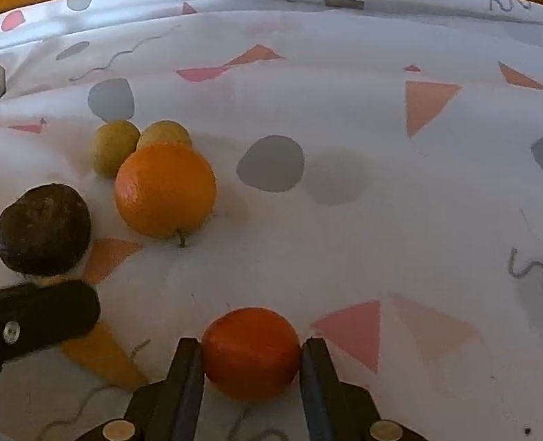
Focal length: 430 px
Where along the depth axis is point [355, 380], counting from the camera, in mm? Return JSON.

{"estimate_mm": 126}

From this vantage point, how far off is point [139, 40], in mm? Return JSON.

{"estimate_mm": 283}

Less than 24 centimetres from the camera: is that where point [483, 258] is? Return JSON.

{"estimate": true}

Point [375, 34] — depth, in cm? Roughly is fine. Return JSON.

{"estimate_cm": 25}

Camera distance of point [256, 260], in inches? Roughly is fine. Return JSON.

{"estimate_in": 6}

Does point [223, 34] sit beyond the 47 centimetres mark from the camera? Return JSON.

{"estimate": false}

